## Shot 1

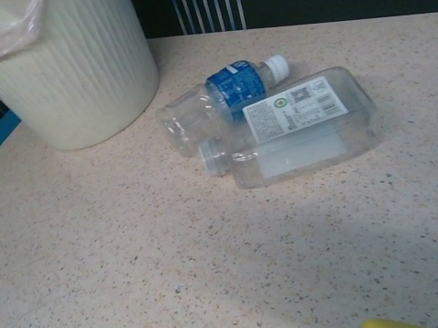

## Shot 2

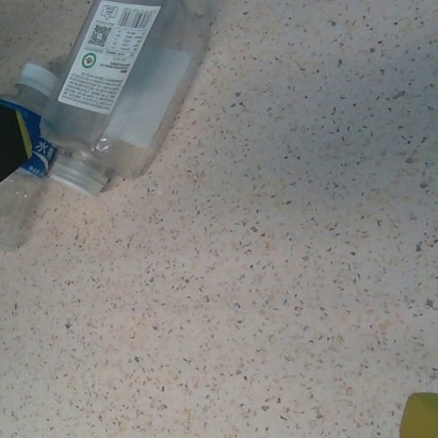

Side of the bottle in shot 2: left.
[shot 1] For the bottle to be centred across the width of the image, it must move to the left.
